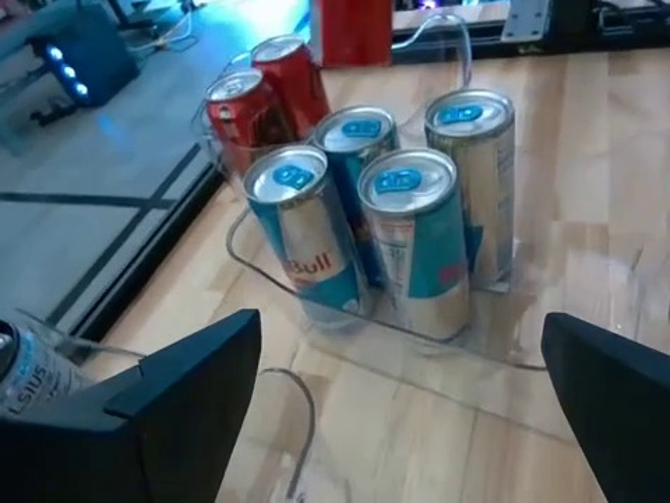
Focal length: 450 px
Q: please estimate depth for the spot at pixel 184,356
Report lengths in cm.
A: Approx. 7.9 cm.
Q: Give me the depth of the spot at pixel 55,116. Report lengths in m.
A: Approx. 3.289 m.
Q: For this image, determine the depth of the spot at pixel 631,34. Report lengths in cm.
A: Approx. 50.4 cm.
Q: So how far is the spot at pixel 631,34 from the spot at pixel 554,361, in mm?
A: Approx. 574 mm.
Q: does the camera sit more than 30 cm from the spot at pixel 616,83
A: Yep.
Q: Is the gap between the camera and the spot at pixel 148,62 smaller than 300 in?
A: Yep.
